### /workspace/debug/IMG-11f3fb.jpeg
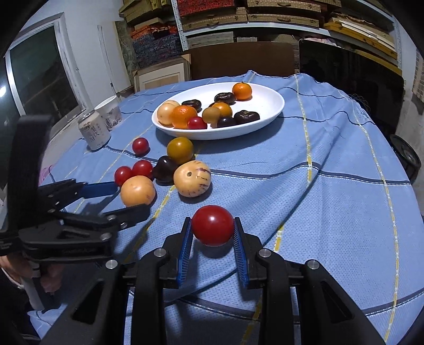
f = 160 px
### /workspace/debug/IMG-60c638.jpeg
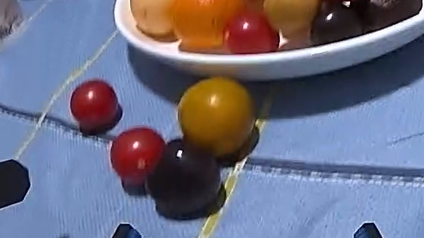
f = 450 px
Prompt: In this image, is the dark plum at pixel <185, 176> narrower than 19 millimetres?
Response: No

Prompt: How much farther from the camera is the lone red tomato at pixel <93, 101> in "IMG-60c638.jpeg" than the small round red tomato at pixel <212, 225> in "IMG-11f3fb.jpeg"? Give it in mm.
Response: 146 millimetres

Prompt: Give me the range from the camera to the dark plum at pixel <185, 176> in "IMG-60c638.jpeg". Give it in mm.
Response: 187 millimetres

